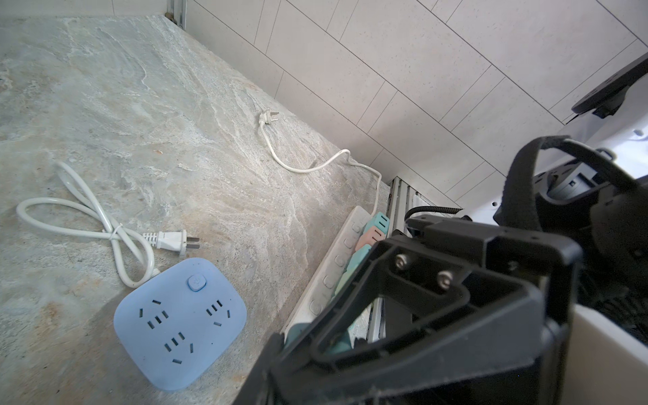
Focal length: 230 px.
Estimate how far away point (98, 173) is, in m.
0.287
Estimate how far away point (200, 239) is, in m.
0.301
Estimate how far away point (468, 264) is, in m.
0.086
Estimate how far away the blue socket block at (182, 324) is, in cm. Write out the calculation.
True span ≈ 9.8 cm
Edges: (148, 281), (213, 361)
Span in pixels = √((213 − 148)² + (361 − 281)²) = 103 px
Distance = focal length × true span ÷ span in pixels = 230 × 9.8 ÷ 103 = 21.9 cm
